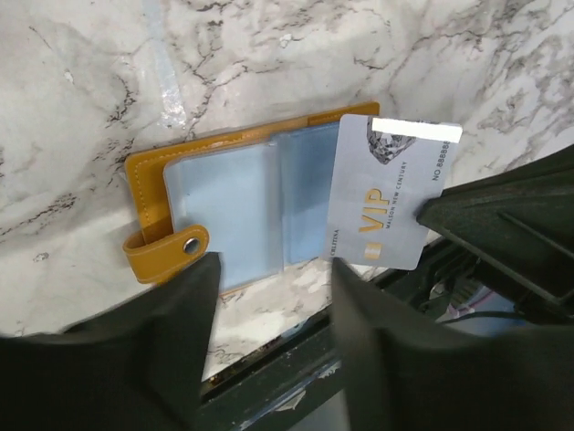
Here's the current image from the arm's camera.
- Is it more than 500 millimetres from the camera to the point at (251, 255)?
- no
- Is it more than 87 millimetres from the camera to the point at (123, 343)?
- no
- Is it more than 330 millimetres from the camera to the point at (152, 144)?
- no
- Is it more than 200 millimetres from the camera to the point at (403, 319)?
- no
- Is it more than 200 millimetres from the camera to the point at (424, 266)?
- yes
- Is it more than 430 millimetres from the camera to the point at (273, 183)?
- no
